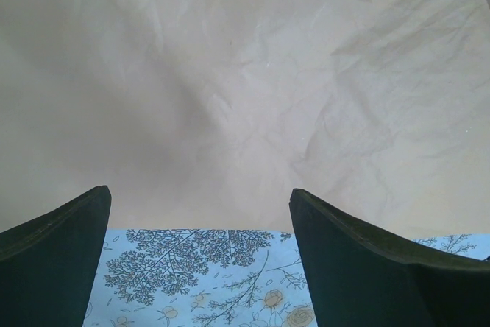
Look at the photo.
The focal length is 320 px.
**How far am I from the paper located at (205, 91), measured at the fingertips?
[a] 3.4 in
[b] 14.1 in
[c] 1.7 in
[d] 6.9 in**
[a]

